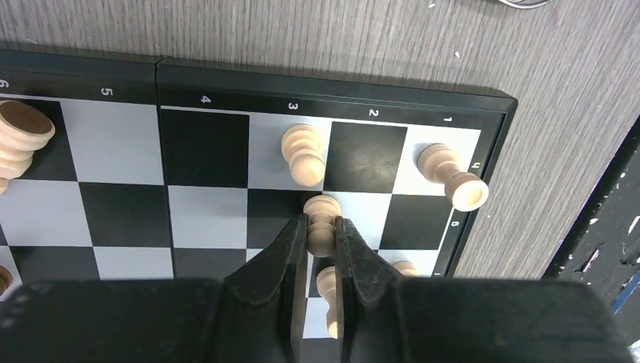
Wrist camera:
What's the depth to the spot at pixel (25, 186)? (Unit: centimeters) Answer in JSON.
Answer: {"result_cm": 13.5}
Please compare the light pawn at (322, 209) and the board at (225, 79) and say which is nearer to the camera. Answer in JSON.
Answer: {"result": "board"}
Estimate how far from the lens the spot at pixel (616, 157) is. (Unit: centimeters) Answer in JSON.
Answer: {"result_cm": 18.7}
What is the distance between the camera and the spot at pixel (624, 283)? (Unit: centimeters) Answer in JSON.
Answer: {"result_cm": 23.5}
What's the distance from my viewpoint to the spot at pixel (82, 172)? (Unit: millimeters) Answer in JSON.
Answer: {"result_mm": 135}
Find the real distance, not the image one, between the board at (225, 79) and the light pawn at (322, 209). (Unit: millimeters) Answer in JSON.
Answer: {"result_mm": 64}
